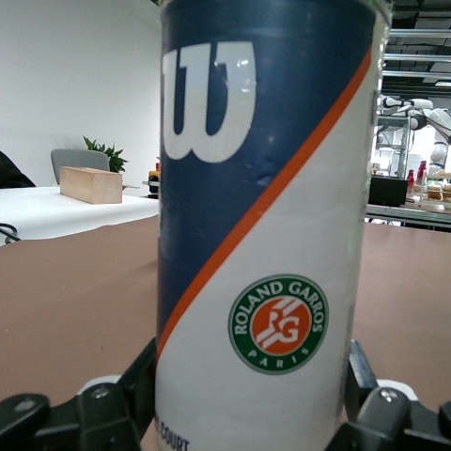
- Which way and how far, horizontally and vertically, to line the fingers up with the can at (x=265, y=215) in millimeters? Just the number. Positive means right and up.
= 7, 72
